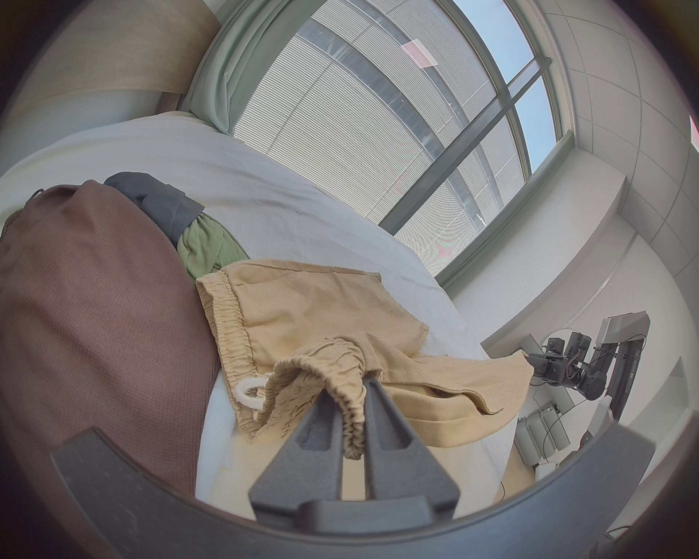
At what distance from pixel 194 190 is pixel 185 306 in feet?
0.89

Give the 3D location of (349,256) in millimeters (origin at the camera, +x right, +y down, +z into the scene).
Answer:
(1, -72, 559)

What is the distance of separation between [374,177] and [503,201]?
5.355ft

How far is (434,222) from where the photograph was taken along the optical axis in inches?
63.68

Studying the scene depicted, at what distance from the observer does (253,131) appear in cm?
79.3

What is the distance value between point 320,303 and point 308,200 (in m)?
0.54

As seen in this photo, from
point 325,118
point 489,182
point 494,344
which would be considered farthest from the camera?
point 494,344

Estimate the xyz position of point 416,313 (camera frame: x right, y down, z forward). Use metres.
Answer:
(0.219, 0.109, 0.589)

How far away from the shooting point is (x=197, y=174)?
1.012 feet

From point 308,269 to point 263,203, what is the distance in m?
0.24

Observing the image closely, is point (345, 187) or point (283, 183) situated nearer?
point (283, 183)

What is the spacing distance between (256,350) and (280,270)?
0.445ft

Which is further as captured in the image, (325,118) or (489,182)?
(489,182)

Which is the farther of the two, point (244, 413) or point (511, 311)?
point (511, 311)

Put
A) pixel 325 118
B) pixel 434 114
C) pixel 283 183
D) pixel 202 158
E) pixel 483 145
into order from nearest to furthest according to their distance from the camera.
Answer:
pixel 202 158 < pixel 283 183 < pixel 325 118 < pixel 434 114 < pixel 483 145

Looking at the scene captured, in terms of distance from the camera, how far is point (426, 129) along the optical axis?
1074 mm

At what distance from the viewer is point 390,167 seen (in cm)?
122.2

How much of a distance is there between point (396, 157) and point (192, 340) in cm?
147.5

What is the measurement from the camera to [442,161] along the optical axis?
4.038 ft

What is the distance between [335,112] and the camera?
33.97 inches

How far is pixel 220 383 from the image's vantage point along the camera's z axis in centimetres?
13.6

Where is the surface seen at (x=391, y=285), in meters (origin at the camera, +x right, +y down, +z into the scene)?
(0.143, 0.018, 0.623)

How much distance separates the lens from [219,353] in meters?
0.15
